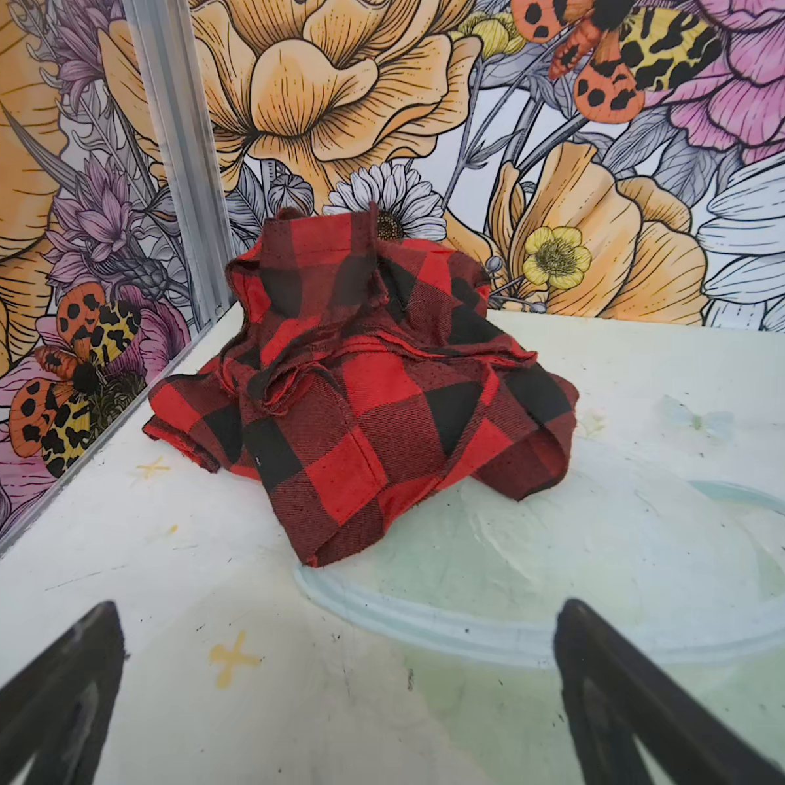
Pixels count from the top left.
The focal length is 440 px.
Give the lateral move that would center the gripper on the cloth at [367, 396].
1.6 cm right
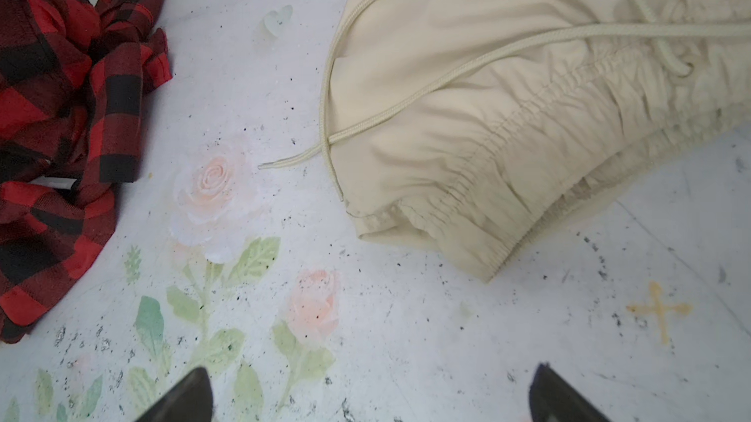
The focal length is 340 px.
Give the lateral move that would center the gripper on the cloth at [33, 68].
29.0 cm left
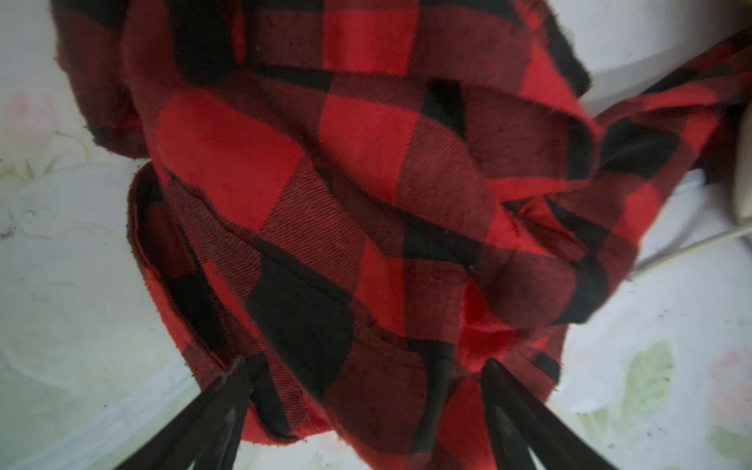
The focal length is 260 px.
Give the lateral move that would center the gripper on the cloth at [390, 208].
1.1 cm right
